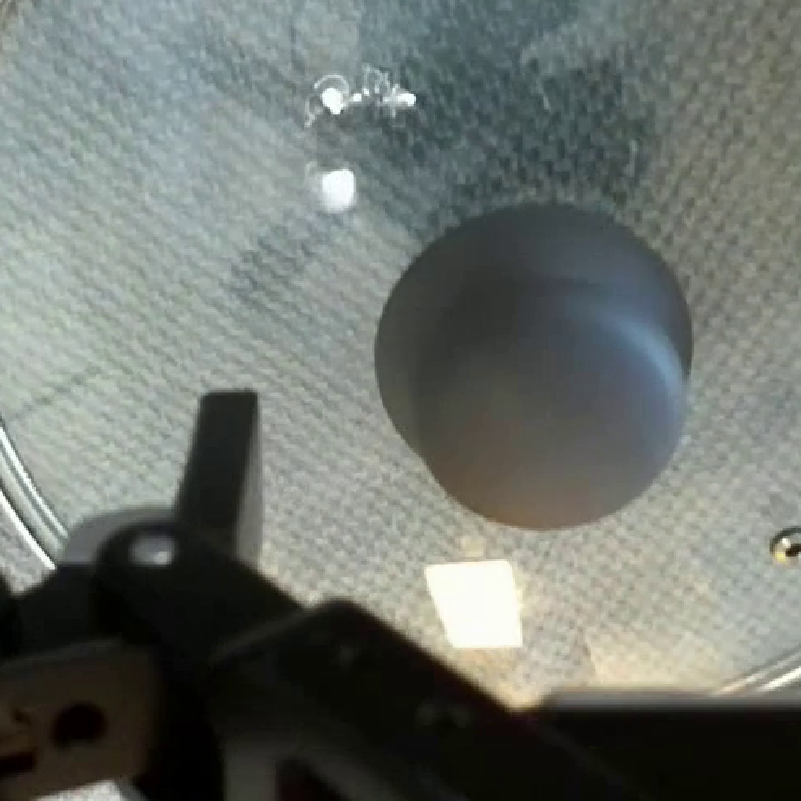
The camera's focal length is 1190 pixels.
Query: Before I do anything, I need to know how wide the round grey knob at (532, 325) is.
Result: approximately 5.6 centimeters
